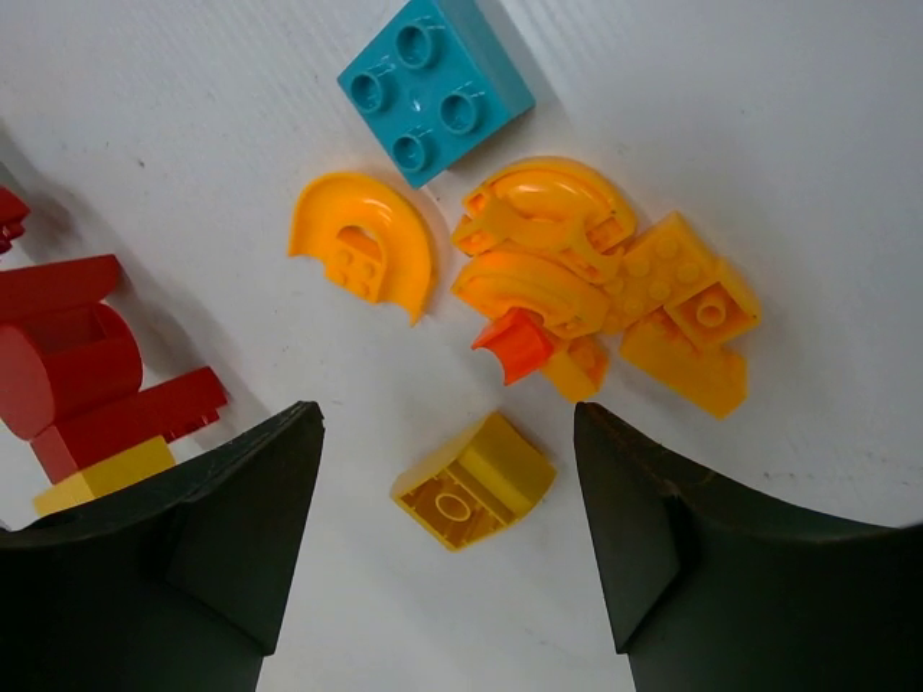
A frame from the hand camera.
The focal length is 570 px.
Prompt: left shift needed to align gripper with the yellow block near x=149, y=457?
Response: Yes.

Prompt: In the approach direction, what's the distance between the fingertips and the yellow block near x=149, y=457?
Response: 2.4cm.

